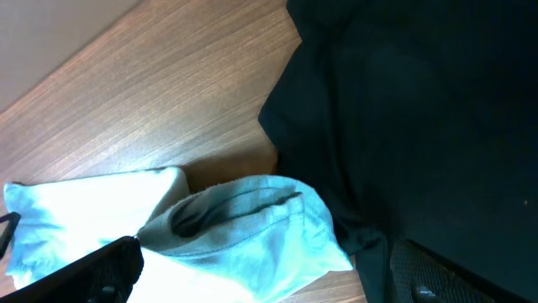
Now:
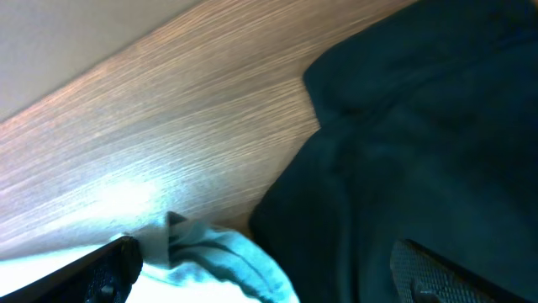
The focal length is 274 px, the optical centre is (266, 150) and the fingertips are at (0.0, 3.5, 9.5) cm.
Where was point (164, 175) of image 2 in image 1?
[188, 99]
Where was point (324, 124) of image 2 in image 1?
[305, 38]
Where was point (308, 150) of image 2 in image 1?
[295, 60]
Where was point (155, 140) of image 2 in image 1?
[177, 73]
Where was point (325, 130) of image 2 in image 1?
[306, 42]
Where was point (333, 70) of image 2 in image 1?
out of view
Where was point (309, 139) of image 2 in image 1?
[295, 52]
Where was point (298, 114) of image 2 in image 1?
[286, 36]
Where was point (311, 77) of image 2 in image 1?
[292, 5]
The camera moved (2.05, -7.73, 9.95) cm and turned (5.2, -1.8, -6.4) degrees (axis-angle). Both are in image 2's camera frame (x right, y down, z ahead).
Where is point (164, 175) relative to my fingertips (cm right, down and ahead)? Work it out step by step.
Match in image 1: (188, 99)
Lens distortion: small
With the camera's turn undone = (188, 99) rotated by (-5.2, 1.8, 6.4) degrees = (203, 117)
Parallax in y = 117 − 175 = -58 px
Pixels from centre = 117 − 150 = -33 px
Depth = (focal length × move down − pixels from centre × move ahead) / parallax = (274 × (-7.73) − (-33) × 9.95) / (-58) = (-2118.02 − (-328.35)) / (-58) = -1789.67 / (-58) = 30.9 cm
Right of the camera = (x − centre x) × depth / focal length = (164 − 266) × 30.9 / 274 = -11.5 cm
Down from the camera = (y − centre y) × depth / focal length = (175 − 150) × 30.9 / 274 = 2.8 cm
From the fingertips = (right, down, depth) − fingertips = (-11.5, 2.8, 30.9) − (0.0, 3.5, 9.5) = (-11.5, -0.7, 21.4) cm
If I closed now, would that point be between the fingertips? no
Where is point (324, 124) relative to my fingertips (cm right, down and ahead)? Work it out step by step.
Match in image 1: (305, 38)
Lens distortion: small
With the camera's turn undone = (305, 38) rotated by (-5.2, 1.8, 6.4) degrees = (323, 71)
Parallax in y = 71 − 124 = -53 px
Pixels from centre = 71 − 150 = -79 px
Depth = (focal length × move down − pixels from centre × move ahead) / parallax = (274 × (-7.73) − (-79) × 9.95) / (-53) = (-2118.02 − (-786.05)) / (-53) = -1331.97 / (-53) = 25.1 cm
Right of the camera = (x − centre x) × depth / focal length = (324 − 266) × 25.1 / 274 = 5.3 cm
Down from the camera = (y − centre y) × depth / focal length = (124 − 150) × 25.1 / 274 = -2.4 cm
From the fingertips = (right, down, depth) − fingertips = (5.3, -2.4, 25.1) − (0.0, 3.5, 9.5) = (5.3, -5.9, 15.6) cm
If I closed now, would that point be between the fingertips? no
